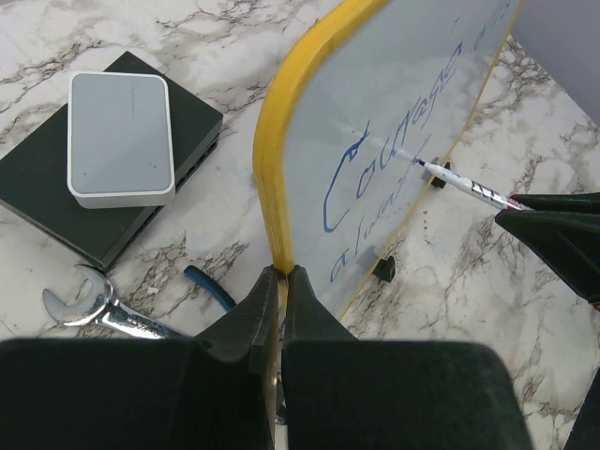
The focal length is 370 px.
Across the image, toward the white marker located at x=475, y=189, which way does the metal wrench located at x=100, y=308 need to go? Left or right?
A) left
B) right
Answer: B
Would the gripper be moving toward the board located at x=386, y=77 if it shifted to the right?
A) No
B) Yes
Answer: B
